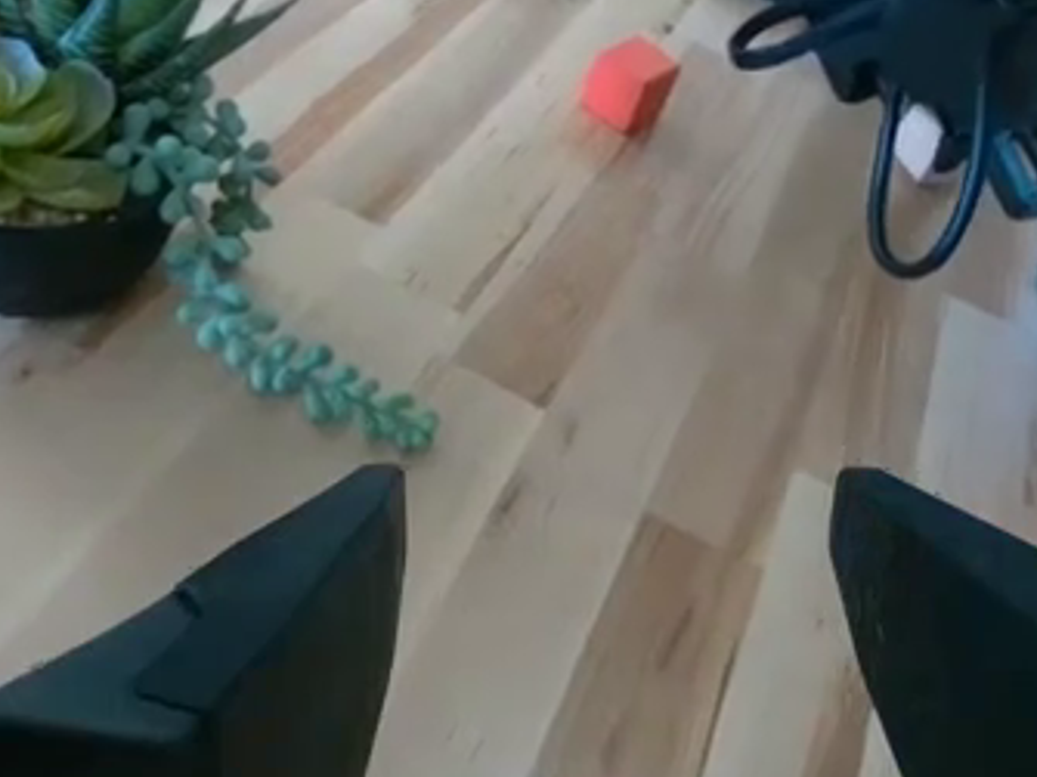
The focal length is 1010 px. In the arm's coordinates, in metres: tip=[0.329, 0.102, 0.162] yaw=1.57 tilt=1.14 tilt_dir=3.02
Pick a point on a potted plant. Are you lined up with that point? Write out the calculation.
Potted plant: pixel (13, 103)
Where the gripper would land if it went straight down: below the image
Offset right in the image ~ -0.136 m
Offset up in the image ~ 0.174 m
Image right, in the arm's axes = (cos(yaw), sin(yaw)) = (cos(1.57), sin(1.57)) = (0.001, 1.000)
Image up, in the arm's axes = (-sin(yaw), cos(yaw)) = (-1.000, 0.001)
Move = offset right * image right + offset up * image up = -0.136 * (0.001, 1.000) + 0.174 * (-1.000, 0.001) = (-0.174, -0.136) m
Goal = tip + move = (0.329, 0.102) + (-0.174, -0.136) = (0.155, -0.034) m
Length of the move = sqrt((-0.174)**2 + (-0.136)**2) = 0.221 m
Lined up (within 0.02 m)? 0.221 >= 0.02, so no
